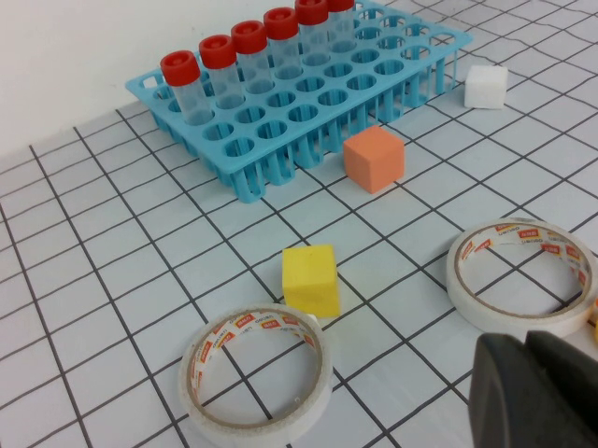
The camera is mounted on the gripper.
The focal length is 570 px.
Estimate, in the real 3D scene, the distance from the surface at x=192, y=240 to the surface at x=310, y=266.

roughly 12.8 centimeters

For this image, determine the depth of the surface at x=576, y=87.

roughly 53.8 centimeters

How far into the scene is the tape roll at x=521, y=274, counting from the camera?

roughly 38.2 centimeters

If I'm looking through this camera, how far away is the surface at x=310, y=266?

roughly 36.5 centimeters

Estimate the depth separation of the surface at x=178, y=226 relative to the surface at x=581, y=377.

roughly 37.5 centimeters

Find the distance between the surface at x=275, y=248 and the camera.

roughly 43.3 centimeters

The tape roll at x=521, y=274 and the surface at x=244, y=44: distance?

roughly 28.3 centimeters

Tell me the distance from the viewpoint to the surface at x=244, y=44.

roughly 47.4 centimeters

